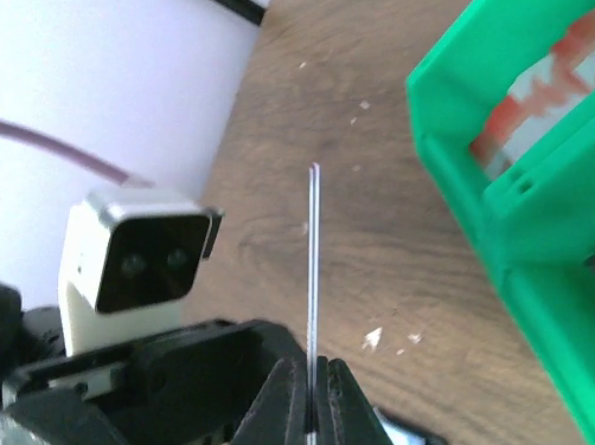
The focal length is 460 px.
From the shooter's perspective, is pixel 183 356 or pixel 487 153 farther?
pixel 487 153

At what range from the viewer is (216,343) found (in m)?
0.199

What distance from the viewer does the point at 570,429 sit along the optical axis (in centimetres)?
23.3

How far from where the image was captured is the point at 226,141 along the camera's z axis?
77.5cm

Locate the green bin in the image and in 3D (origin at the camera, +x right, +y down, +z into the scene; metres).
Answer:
(544, 172), at (0.107, -0.022, 0.197)

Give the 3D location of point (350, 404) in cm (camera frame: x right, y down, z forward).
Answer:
(0.8, 2.8, 7.1)

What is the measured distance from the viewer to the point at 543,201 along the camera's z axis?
7.94 inches

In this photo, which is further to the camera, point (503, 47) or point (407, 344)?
point (407, 344)

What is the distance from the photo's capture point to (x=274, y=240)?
542 millimetres

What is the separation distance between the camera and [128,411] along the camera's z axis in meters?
0.177

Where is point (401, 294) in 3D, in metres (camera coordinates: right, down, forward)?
(0.080, 0.055, 0.355)

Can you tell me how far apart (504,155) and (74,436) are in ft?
0.896

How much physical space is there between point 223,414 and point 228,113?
0.731 m

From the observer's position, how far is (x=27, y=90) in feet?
2.322

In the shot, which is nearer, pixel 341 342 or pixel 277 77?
pixel 341 342

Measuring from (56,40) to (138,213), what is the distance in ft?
2.308

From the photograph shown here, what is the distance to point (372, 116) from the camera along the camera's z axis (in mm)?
453

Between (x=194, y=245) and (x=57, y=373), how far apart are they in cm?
6.8
